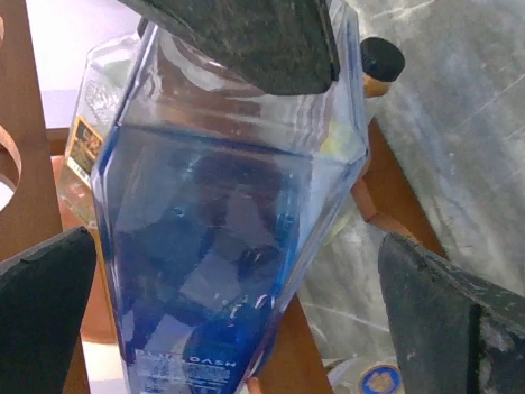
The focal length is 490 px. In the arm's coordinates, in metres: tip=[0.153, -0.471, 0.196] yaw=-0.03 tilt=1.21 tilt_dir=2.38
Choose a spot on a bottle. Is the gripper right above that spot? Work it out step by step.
Bottle: at (109, 55)
Where the gripper would land: (235, 238)
Offset right in the image ~ -0.206 m
Offset up in the image ~ 0.062 m
Image right, in the arm's axes = (cos(yaw), sin(yaw)) = (cos(-0.03), sin(-0.03)) = (1.000, -0.030)
Image up, in the arm's axes = (-sin(yaw), cos(yaw)) = (0.030, 1.000)
Move = offset right * image right + offset up * image up = -0.206 * (1.000, -0.030) + 0.062 * (0.030, 1.000) = (-0.204, 0.068) m
New position = tip + move = (0.153, -0.471) + (-0.204, 0.068) = (-0.051, -0.403) m
Length of the move = sqrt((-0.204)**2 + 0.068**2) = 0.215 m
Lined up (within 0.02 m)? 0.215 >= 0.02, so no
